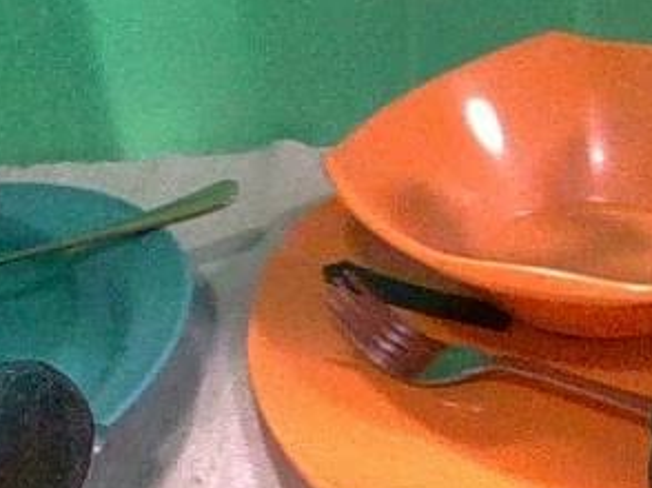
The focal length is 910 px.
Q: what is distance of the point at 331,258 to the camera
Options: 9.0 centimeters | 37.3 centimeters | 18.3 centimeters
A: 37.3 centimeters
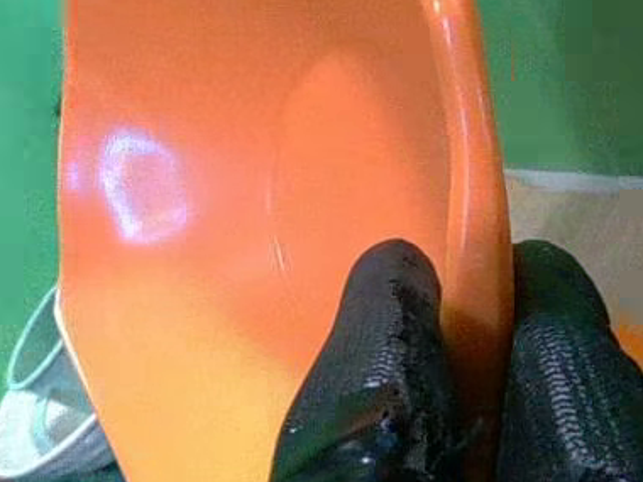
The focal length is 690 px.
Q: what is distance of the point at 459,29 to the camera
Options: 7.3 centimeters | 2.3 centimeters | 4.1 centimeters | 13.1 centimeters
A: 7.3 centimeters
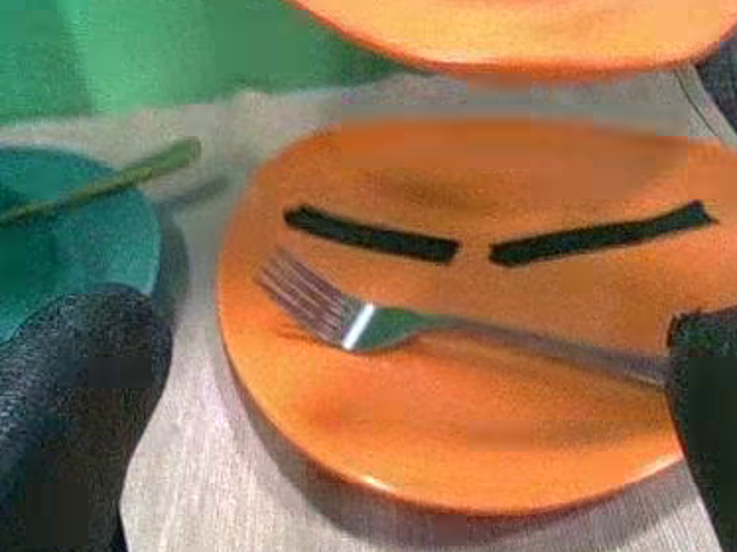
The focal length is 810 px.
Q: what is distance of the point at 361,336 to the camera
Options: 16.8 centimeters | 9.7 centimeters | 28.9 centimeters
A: 28.9 centimeters
